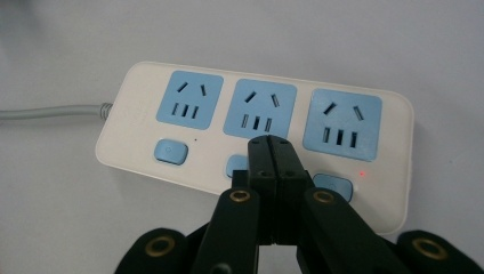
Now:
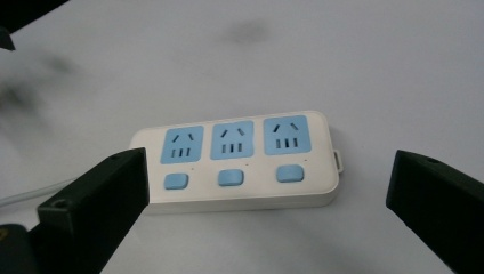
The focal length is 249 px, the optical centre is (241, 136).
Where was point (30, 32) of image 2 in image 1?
out of view
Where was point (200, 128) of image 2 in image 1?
[218, 79]
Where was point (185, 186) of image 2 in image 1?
[181, 163]
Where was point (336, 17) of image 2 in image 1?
out of view
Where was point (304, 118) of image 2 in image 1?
[378, 102]
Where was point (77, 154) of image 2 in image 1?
[70, 72]
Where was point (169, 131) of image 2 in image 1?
[176, 74]
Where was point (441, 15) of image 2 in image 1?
out of view
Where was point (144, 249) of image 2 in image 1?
[127, 215]
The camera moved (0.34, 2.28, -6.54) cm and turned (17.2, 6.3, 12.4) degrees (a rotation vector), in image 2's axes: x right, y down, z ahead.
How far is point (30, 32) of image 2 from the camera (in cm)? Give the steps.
Match in image 1: out of view, so can't triangulate
Estimated depth ≈ 45.4 cm
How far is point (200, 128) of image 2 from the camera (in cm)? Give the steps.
Match in image 1: (218, 79)
Lens distortion: small
Without the rotation = (218, 79) rotated by (-17.2, -6.3, -12.4) degrees = (187, 163)
Shift in y = 163 - 128 = 35 px
Pixels from centre = 163 - 136 = 27 px
Depth = (focal length * move down - pixels from centre * move ahead) / shift = (249 * 2.28 - 27 * (-6.54)) / 35 = (567.72 - (-176.58)) / 35 = 744.3 / 35 = 21.3 cm
